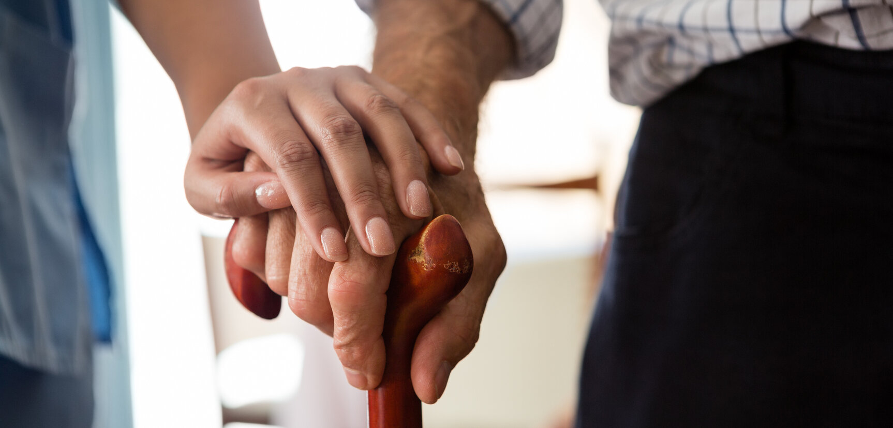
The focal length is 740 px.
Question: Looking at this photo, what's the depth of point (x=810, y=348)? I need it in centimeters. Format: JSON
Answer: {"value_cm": 39.6}

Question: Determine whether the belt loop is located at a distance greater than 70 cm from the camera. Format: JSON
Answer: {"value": false}

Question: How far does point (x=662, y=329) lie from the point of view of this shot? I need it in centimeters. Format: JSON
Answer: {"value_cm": 43.7}

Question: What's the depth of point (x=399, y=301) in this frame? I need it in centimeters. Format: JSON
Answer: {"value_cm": 24.5}

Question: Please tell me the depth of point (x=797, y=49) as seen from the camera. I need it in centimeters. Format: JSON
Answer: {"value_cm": 37.6}

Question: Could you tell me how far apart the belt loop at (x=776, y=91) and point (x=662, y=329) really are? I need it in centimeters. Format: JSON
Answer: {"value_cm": 14.9}

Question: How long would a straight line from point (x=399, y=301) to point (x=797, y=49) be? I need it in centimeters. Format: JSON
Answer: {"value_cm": 26.0}

